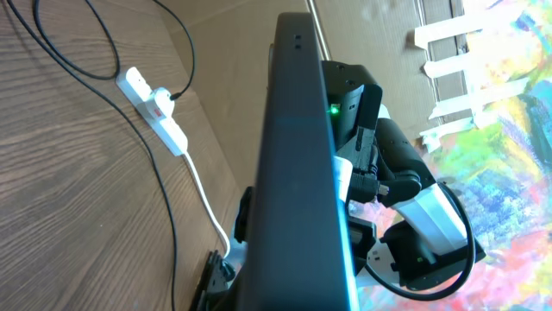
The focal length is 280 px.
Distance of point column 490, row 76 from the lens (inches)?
36 in
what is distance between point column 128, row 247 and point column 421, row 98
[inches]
37 in
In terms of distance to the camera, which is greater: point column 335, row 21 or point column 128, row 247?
point column 335, row 21
